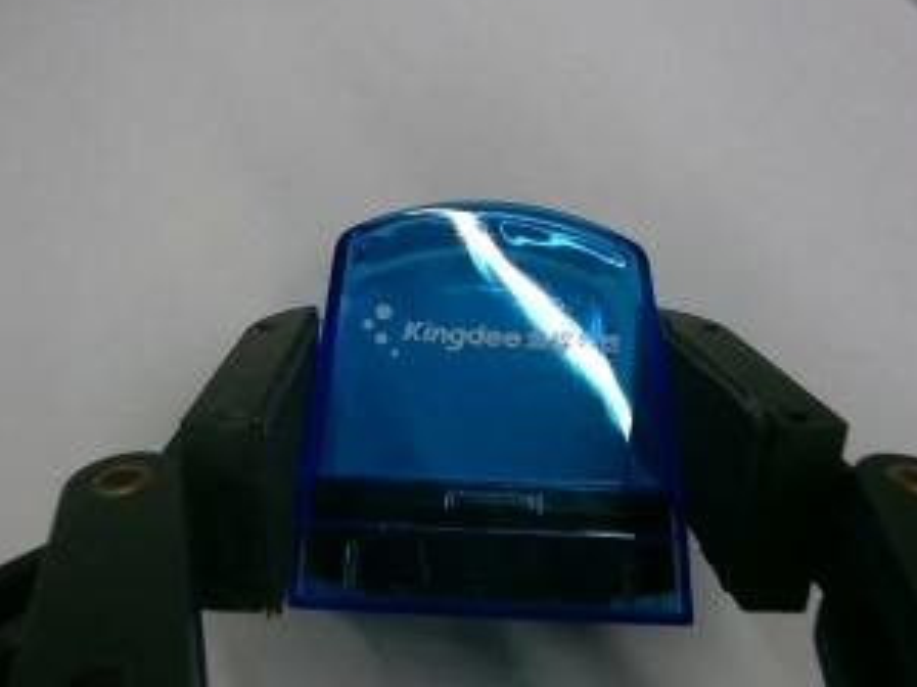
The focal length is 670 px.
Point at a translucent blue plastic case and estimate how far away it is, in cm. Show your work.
Pixel: (492, 501)
Edge pixels: (490, 615), (506, 204)
Size in pixels = √((506 - 490)² + (615 - 204)²) = 411 px
Real size ≈ 5.1 cm
Distance from the camera = focal length × real size / size in pixels = 670 × 5.1 / 411 = 8.3 cm
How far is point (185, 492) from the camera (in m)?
0.068
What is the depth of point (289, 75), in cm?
13.7
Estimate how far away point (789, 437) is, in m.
0.066
